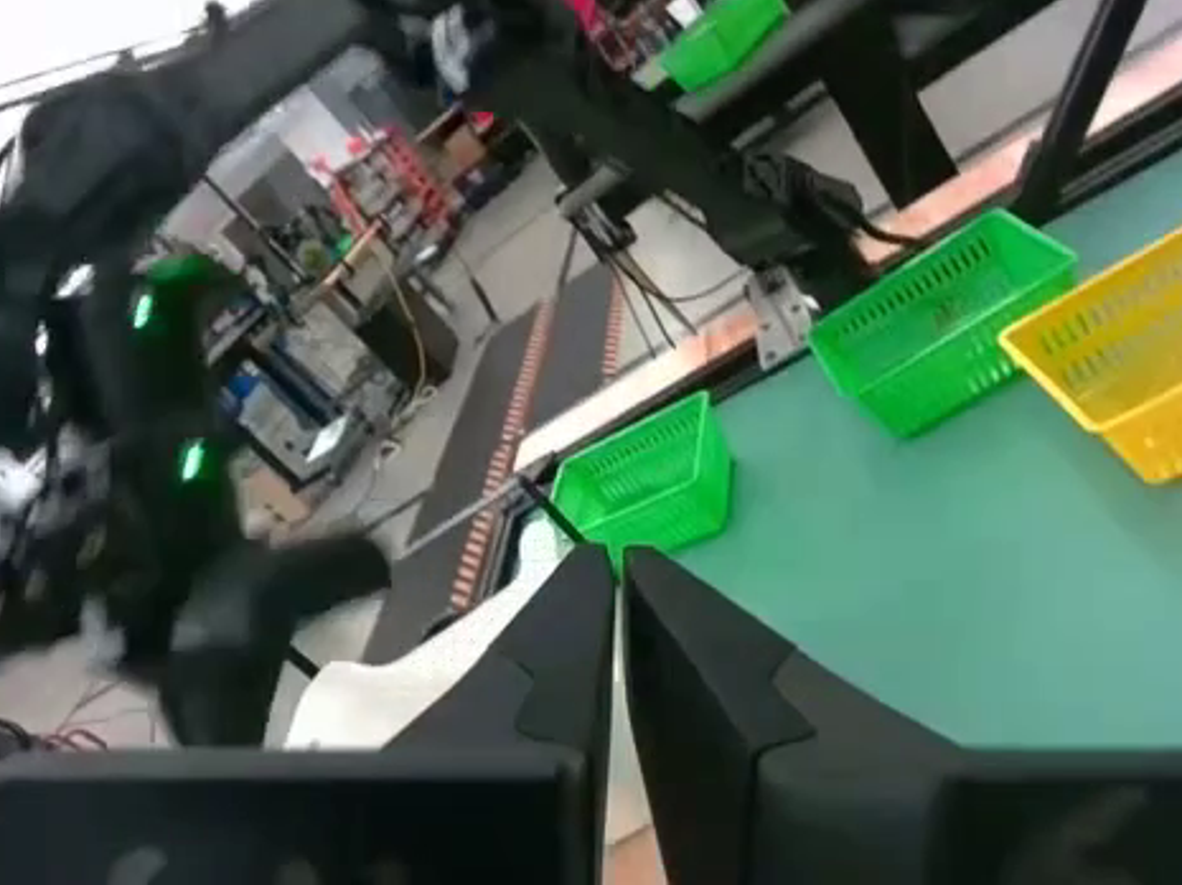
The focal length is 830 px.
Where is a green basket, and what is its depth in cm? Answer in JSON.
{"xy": [944, 291], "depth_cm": 58.7}
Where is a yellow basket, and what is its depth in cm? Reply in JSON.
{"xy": [1180, 347], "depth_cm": 43.6}
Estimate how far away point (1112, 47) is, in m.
0.533
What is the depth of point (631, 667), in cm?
9.3
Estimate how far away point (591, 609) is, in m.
0.084
